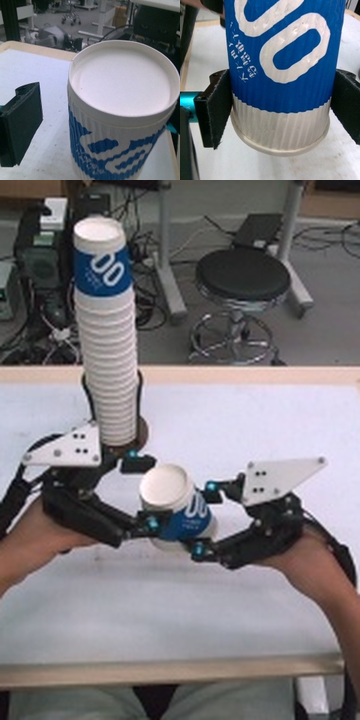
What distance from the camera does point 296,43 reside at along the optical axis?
2.86 inches

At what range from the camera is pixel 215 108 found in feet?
0.270

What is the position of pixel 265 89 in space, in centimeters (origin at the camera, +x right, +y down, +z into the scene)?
(-0.2, 0.0, 8.2)

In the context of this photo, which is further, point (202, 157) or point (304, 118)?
point (202, 157)

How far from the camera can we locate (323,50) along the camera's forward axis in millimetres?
78

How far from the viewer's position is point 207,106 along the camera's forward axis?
0.245 feet

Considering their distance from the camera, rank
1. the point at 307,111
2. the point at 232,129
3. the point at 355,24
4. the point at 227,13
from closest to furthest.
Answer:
the point at 227,13 < the point at 307,111 < the point at 232,129 < the point at 355,24

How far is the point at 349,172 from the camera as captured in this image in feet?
0.643

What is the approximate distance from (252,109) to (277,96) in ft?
0.056

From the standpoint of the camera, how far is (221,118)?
0.296ft

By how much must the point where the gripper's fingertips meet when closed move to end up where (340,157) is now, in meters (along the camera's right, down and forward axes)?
(0.083, 0.080, 0.095)

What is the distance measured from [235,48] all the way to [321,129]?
0.075 meters

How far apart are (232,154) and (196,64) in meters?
0.218

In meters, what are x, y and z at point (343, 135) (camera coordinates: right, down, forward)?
(0.103, 0.064, 0.231)

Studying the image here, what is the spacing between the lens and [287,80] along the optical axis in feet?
0.260

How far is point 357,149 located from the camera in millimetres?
216

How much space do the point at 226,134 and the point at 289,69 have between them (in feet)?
0.596

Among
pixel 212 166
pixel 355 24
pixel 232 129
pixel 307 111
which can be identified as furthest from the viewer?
pixel 355 24

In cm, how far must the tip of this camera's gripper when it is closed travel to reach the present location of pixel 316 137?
3.8

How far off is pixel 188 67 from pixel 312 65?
321 millimetres

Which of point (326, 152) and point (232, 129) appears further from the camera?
point (232, 129)

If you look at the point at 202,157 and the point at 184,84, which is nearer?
the point at 202,157

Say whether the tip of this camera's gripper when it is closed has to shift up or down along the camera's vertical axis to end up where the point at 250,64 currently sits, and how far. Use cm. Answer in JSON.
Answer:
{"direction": "up", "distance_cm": 1.9}

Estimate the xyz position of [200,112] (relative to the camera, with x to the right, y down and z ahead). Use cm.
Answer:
(-3.2, 1.0, 7.6)

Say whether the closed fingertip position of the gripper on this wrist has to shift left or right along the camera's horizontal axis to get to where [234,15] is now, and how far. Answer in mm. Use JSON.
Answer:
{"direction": "left", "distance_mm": 23}

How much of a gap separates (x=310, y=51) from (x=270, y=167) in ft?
0.547

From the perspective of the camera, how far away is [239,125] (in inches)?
4.07
